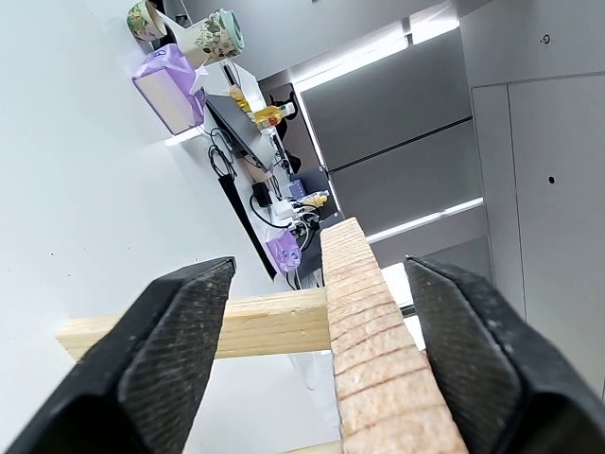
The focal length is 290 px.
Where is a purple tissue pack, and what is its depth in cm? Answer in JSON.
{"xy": [164, 78], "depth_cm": 43.5}
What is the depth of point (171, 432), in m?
0.063
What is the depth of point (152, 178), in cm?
39.3
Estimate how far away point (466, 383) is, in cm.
6.2
